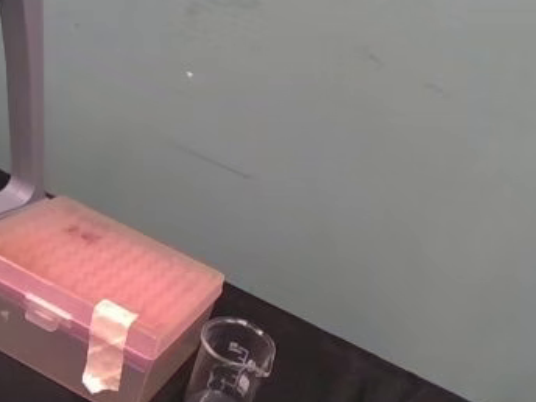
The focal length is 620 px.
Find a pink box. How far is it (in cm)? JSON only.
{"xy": [86, 299], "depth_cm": 29.1}
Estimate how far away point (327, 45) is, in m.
0.643
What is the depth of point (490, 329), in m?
0.692
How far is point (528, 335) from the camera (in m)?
0.681
